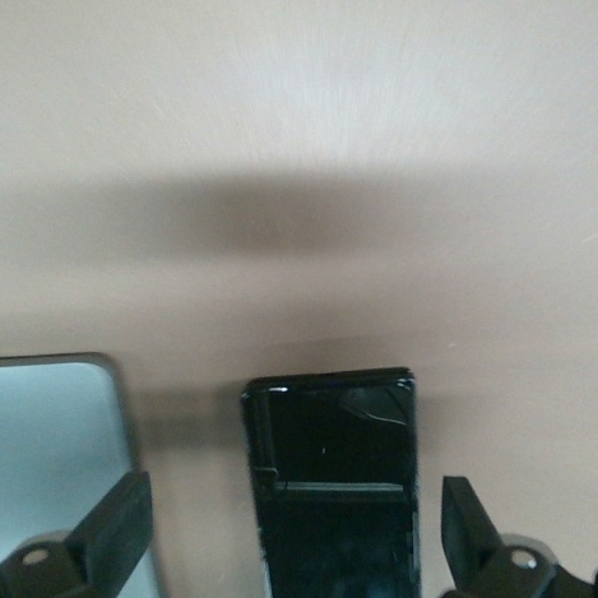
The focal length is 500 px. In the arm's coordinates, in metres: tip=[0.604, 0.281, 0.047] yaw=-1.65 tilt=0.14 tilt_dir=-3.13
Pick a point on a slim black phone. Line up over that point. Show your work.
Slim black phone: at (329, 436)
Going straight down, the gripper lands at: (306, 428)
Offset right in the image ~ 0.009 m
Offset up in the image ~ -0.003 m
Image right, in the arm's axes = (cos(yaw), sin(yaw)) = (cos(-1.65), sin(-1.65)) = (-0.079, -0.997)
Image up, in the arm's axes = (-sin(yaw), cos(yaw)) = (0.997, -0.079)
Move = offset right * image right + offset up * image up = 0.009 * (-0.079, -0.997) + (-0.003) * (0.997, -0.079) = (-0.004, -0.009) m
Goal = tip + move = (0.604, 0.281) + (-0.004, -0.009) = (0.600, 0.272) m
Distance to move = sqrt((-0.004)**2 + (-0.009)**2) = 0.010 m
Lined up to begin with (within 0.02 m)? 0.010 < 0.02, so yes
